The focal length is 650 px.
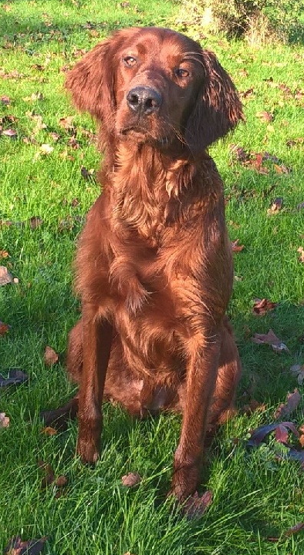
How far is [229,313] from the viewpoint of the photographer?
158 inches

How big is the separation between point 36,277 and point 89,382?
1.14 meters

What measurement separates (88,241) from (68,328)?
2.88ft

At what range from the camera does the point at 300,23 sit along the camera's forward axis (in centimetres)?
1268

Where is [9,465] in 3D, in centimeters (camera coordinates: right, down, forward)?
(-54, 72, 248)

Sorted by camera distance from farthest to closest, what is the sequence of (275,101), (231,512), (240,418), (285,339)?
(275,101), (285,339), (240,418), (231,512)

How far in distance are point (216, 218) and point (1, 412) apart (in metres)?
1.24

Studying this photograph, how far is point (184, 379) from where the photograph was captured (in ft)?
10.2

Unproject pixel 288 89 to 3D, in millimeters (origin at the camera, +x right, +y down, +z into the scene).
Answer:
(1819, -2520, 8682)

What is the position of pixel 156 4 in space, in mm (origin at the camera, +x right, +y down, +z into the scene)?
(101, -6513, 15454)

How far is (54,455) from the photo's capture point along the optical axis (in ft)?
8.49

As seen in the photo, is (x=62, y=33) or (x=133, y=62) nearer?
(x=133, y=62)

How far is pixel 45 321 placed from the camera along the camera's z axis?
3.63m

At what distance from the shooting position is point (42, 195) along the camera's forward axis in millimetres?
4612

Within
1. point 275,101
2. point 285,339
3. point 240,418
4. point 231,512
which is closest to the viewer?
point 231,512

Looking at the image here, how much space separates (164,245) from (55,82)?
5.42 meters

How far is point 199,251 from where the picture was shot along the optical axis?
2663 millimetres

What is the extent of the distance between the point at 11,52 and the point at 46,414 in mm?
7050

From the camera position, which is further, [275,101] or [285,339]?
[275,101]

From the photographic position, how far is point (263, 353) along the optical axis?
3.70m

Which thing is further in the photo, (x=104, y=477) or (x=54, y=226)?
(x=54, y=226)

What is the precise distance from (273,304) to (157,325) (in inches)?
57.7

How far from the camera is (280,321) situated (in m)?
3.94
